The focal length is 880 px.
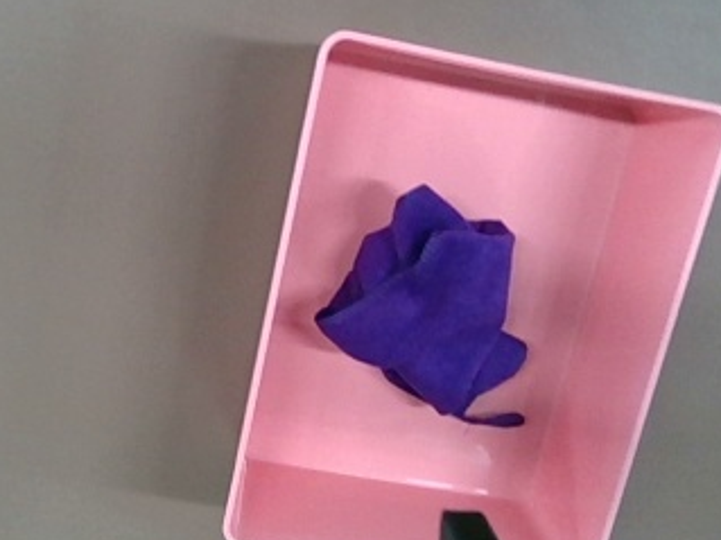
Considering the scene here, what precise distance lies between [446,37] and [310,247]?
166mm

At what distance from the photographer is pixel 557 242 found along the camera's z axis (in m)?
0.625

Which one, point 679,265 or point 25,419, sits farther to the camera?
point 25,419

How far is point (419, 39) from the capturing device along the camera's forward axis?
1.883 feet

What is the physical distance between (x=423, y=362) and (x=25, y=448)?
29.0 cm

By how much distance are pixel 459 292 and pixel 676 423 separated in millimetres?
222

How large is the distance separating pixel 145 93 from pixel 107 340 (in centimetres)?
17.4

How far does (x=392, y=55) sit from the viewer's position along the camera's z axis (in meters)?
0.540

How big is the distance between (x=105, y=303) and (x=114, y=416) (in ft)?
0.278

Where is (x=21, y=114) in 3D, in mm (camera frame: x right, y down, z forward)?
(-223, -102, 548)

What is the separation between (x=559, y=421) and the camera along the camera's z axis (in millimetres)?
653

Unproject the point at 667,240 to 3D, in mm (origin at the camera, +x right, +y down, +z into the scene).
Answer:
(184, -19, 554)

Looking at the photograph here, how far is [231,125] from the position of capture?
572 millimetres

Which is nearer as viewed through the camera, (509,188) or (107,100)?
(107,100)

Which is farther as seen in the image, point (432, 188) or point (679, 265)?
point (432, 188)

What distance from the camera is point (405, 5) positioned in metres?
0.567

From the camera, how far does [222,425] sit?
62.9 centimetres

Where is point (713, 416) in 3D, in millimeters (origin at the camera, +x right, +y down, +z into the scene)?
(253, 105, 678)

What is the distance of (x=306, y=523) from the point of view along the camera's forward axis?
58.6cm

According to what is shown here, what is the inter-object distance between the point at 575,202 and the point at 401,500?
0.241 metres

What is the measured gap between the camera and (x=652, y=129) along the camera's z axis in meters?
0.595
